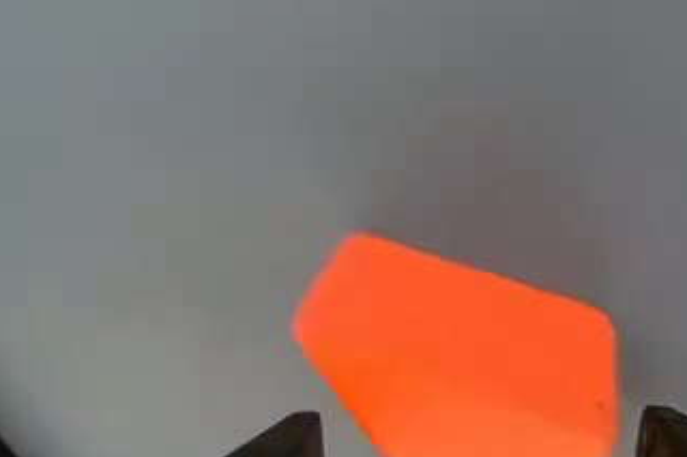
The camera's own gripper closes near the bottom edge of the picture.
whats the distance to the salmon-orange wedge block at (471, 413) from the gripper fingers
22 millimeters.

